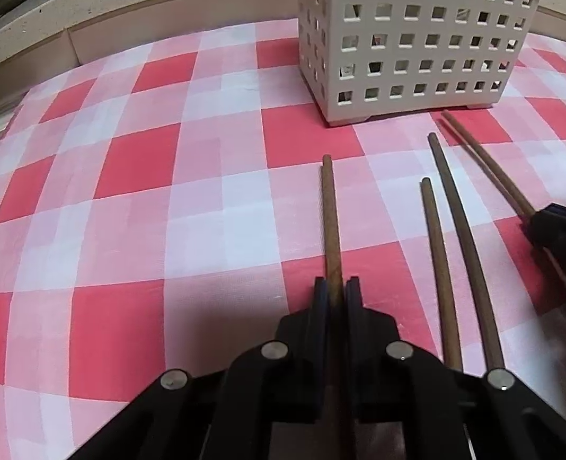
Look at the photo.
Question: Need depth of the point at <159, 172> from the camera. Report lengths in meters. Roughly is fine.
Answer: Around 0.19 m

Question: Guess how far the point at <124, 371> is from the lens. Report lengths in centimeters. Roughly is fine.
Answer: Around 12 cm

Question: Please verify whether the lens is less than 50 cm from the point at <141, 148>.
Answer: Yes

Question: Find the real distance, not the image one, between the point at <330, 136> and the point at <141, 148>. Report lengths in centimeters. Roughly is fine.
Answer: Around 13 cm

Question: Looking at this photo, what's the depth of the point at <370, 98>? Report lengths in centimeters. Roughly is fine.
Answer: Around 18 cm

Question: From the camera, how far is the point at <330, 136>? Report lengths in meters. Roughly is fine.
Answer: Around 0.19 m

